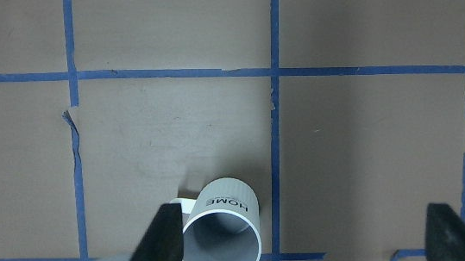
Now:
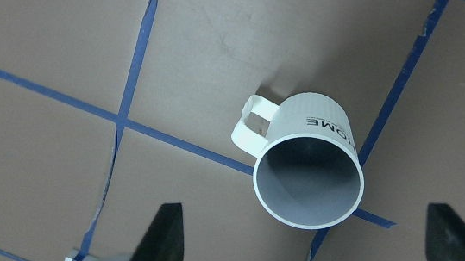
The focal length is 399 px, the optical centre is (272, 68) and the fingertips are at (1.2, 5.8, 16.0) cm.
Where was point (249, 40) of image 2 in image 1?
[157, 160]
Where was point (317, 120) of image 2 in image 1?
[213, 199]
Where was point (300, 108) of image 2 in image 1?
[206, 194]
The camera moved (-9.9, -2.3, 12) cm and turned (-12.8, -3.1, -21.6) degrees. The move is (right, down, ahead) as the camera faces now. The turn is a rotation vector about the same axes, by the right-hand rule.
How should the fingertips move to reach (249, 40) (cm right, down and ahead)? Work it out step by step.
In image 1: (157, 160)
Lens distortion: small
Corrected for the turn = (157, 160) rotated by (12.8, 3.1, 21.6) degrees = (173, 28)
Disparity in x = 173 − 249 = -76 px
Pixels from centre = 173 − 272 = -99 px
Depth = (focal length × move right − pixels from centre × move ahead) ÷ disparity = (399 × (-9.9) − (-99) × 12) ÷ (-76) = (-3950.1 − (-1188)) ÷ (-76) = -2762.1 ÷ (-76) = 36.3 cm
Right of the camera = (x − centre x) × depth ÷ focal length = (249 − 272) × 36.3 ÷ 399 = -2.1 cm
Down from the camera = (y − centre y) × depth ÷ focal length = (40 − 68) × 36.3 ÷ 399 = -2.5 cm
Offset = (right, down, depth) − fingertips = (-2.1, -2.5, 36.3) − (1.2, 5.8, 16.0) = (-3.3, -8.3, 20.3) cm
Between the fingers? no
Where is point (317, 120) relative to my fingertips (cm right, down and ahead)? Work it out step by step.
In image 1: (213, 199)
Lens distortion: small
Corrected for the turn = (213, 199) rotated by (12.8, 3.1, 21.6) degrees = (211, 82)
Disparity in x = 211 − 317 = -106 px
Pixels from centre = 211 − 272 = -61 px
Depth = (focal length × move right − pixels from centre × move ahead) ÷ disparity = (399 × (-9.9) − (-61) × 12) ÷ (-106) = (-3950.1 − (-732)) ÷ (-106) = -3218.1 ÷ (-106) = 30.4 cm
Right of the camera = (x − centre x) × depth ÷ focal length = (317 − 272) × 30.4 ÷ 399 = 3.4 cm
Down from the camera = (y − centre y) × depth ÷ focal length = (120 − 68) × 30.4 ÷ 399 = 4.0 cm
Offset = (right, down, depth) − fingertips = (3.4, 4.0, 30.4) − (1.2, 5.8, 16.0) = (2.2, -1.8, 14.4) cm
Between the fingers? no
